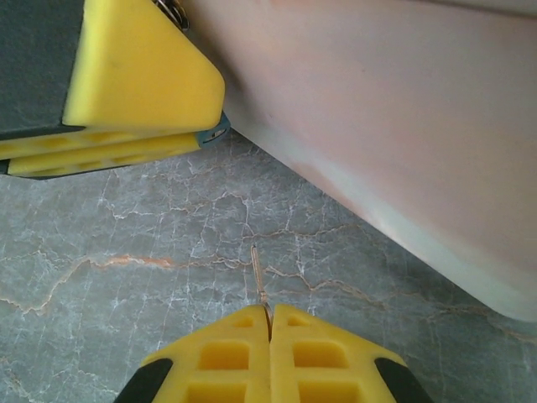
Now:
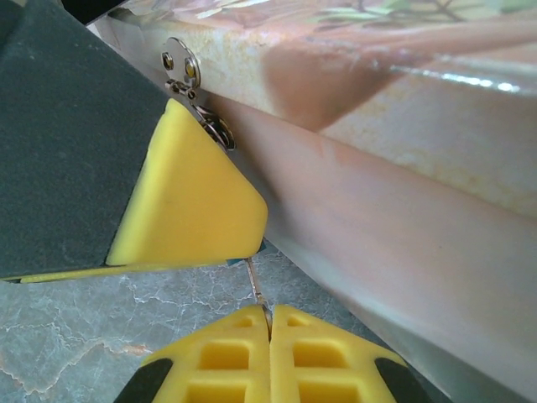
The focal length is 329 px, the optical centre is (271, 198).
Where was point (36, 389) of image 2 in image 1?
[32, 307]
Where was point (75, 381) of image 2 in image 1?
[67, 295]
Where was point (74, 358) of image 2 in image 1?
[63, 276]
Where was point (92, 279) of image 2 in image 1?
[71, 206]
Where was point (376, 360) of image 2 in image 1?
on the gripper
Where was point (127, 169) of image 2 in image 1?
moved
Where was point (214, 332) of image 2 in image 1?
on the gripper
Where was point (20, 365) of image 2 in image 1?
[14, 291]
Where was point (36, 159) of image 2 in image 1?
out of view
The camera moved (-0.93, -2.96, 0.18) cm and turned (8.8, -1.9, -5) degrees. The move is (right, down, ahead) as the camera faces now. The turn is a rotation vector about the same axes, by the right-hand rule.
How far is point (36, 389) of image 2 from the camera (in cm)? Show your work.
In image 1: (32, 307)
Lens distortion: small
With the camera's turn undone = (32, 307) rotated by (-8.8, 1.9, 5) degrees = (24, 341)
Parallax in y = 341 - 389 = -48 px
Pixels from centre = 341 - 198 = 143 px
Depth = (focal length * move down - pixels from centre * move ahead) / parallax = (329 * (-2.96) - 143 * 0.18) / (-48) = (-973.84 - 25.74) / (-48) = -999.58 / (-48) = 20.8 cm
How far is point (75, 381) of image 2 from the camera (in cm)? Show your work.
In image 1: (67, 295)
Lens distortion: small
With the camera's turn undone = (67, 295) rotated by (-8.8, 1.9, 5) degrees = (61, 331)
Parallax in y = 331 - 381 = -50 px
Pixels from centre = 331 - 198 = 133 px
Depth = (focal length * move down - pixels from centre * move ahead) / parallax = (329 * (-2.96) - 133 * 0.18) / (-50) = (-973.84 - 23.94) / (-50) = -997.78 / (-50) = 20.0 cm
